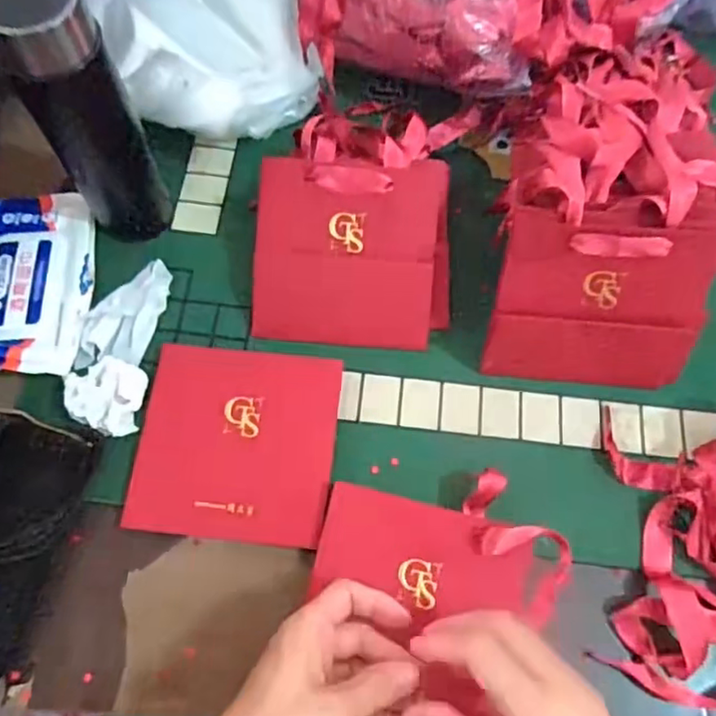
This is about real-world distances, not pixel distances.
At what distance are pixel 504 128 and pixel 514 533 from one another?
0.361 metres

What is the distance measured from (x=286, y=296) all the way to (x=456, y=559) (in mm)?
232

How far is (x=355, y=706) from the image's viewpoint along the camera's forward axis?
0.319m

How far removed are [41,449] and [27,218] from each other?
20.3 centimetres

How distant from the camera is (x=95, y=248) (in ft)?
1.677

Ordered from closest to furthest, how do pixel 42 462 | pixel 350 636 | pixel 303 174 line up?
pixel 350 636, pixel 42 462, pixel 303 174

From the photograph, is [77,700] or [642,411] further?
[642,411]

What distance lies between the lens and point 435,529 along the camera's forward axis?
0.426 metres

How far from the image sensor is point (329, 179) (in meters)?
0.477

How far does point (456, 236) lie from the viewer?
1.849 ft

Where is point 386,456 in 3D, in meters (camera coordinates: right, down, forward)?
(0.022, 0.073, 0.464)

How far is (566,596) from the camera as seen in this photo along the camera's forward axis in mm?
448

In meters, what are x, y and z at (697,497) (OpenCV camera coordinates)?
(0.235, 0.097, 0.432)

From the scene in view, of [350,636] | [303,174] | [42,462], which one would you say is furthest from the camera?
[303,174]

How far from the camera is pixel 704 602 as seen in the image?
415 mm

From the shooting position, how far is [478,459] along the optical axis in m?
0.469

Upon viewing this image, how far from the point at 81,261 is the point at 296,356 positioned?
0.189 metres

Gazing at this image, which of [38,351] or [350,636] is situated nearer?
[350,636]

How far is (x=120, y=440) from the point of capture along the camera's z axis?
452 mm

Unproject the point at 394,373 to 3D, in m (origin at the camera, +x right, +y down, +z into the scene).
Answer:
(0.029, 0.013, 0.492)

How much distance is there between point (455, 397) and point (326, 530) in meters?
0.144

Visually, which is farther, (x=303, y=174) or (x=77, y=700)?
(x=303, y=174)

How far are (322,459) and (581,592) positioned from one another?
208 mm
